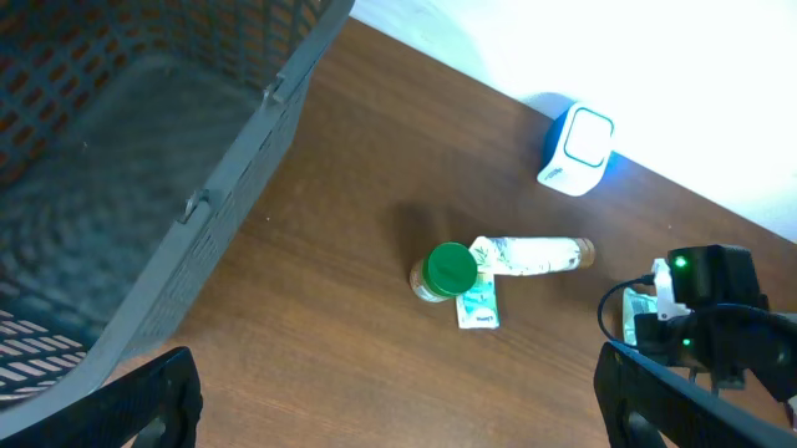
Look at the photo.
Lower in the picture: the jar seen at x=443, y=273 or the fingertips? the fingertips
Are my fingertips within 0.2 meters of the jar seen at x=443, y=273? nope
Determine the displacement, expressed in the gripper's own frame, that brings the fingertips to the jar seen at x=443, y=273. right by 0.053 meters, down by 0.201 meters, forward by 0.353 meters
